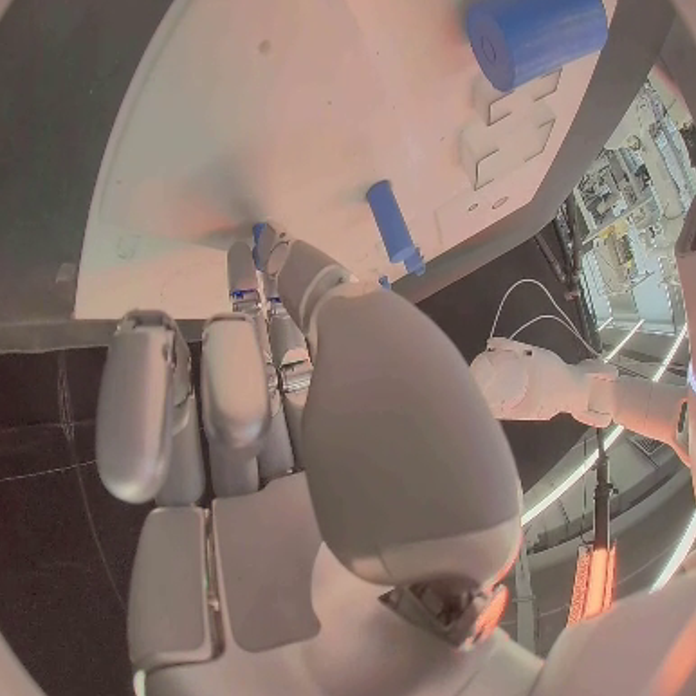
At what distance from the camera does pixel (x=393, y=274) appear in inches?
Answer: 14 inches.
Camera distance of pixel (x=215, y=73) in inches?
Answer: 2 inches.
Does pixel (x=287, y=114) lie beyond 2 inches of the camera? True or false?
Answer: True.
the depth at pixel (x=280, y=190) in inches?
Answer: 5 inches.
